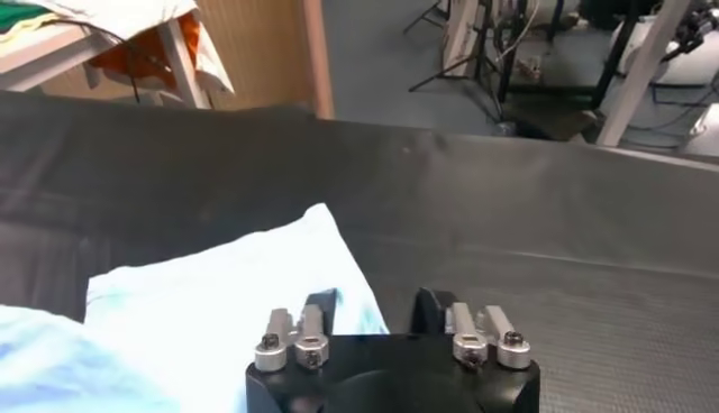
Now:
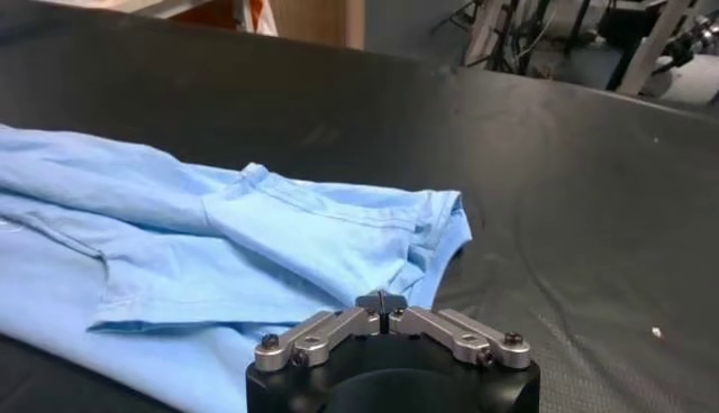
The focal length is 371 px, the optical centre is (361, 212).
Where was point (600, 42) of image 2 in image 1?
[583, 24]
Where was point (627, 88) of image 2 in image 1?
[632, 83]
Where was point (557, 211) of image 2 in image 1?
out of view
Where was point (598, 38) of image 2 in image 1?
[580, 21]
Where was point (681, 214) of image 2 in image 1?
out of view
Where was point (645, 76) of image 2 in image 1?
[653, 68]
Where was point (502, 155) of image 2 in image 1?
[555, 362]
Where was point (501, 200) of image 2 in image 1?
out of view
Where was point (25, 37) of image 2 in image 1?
out of view
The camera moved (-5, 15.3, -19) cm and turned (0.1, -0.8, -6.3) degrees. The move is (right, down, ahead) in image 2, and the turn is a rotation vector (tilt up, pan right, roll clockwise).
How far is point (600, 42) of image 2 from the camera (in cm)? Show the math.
Same point in image 1: (583, 24)
Lens distortion: small
Without the rotation = (583, 24) rotated by (-0.1, 0.8, 6.3) degrees = (609, 49)
Parallax in x = 609 − 600 = 9 px, too small to triangulate
Depth by eye ≈ 309.3 cm
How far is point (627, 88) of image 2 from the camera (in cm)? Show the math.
Same point in image 1: (632, 83)
Lens distortion: small
Without the rotation = (632, 83) rotated by (-0.1, 0.8, 6.3) degrees = (653, 113)
Parallax in x = 653 − 627 = 26 px
Pixels from centre = 653 − 361 = 292 px
Depth = (focal length × move right − pixels from centre × move ahead) ÷ parallax = (371 × (-5) − 292 × (-19)) ÷ 26 = (-1855 − (-5548)) ÷ 26 = 3693 ÷ 26 = 142.0 cm
